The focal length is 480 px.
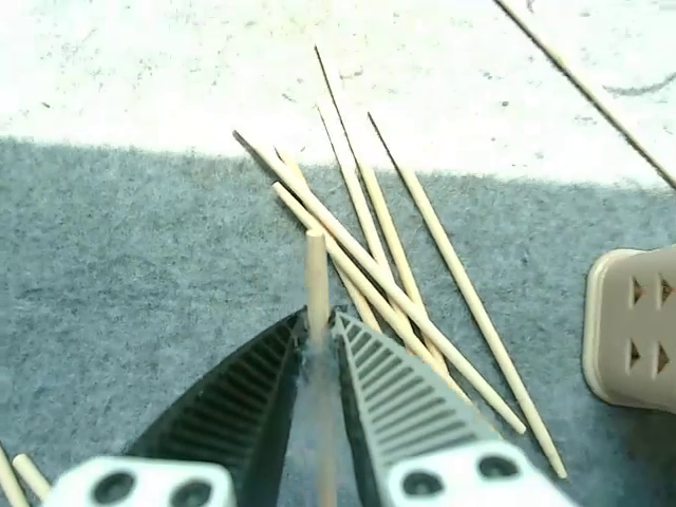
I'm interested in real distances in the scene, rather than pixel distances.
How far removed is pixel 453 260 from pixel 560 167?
0.074 meters

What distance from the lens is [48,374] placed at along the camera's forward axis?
0.685ft

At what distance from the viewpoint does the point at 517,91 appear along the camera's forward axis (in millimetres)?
242

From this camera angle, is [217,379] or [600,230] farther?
[600,230]

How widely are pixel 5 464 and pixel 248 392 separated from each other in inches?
6.57

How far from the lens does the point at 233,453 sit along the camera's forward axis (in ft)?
0.278

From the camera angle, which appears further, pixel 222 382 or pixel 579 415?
pixel 579 415

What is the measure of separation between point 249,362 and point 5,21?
0.744ft

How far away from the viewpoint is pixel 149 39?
232 mm

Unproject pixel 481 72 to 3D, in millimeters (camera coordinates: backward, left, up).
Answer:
(-242, -73, 93)

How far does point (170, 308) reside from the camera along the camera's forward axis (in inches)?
8.53

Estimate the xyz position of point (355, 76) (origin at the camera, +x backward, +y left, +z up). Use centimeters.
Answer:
(-23.7, -0.9, 8.9)

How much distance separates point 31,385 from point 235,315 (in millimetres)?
92

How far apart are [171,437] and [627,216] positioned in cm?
23.6

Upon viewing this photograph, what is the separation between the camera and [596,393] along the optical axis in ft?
0.735

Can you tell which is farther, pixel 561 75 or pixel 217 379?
pixel 561 75

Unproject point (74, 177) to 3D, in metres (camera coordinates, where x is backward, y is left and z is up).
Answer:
(-0.221, 0.121, 0.036)

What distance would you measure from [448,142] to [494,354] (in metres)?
0.105

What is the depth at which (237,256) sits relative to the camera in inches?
8.73

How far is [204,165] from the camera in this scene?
0.742ft

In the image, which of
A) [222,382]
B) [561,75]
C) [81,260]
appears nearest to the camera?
[222,382]

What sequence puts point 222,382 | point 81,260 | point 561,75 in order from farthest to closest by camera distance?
point 561,75 → point 81,260 → point 222,382

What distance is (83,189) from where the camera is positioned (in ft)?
0.723
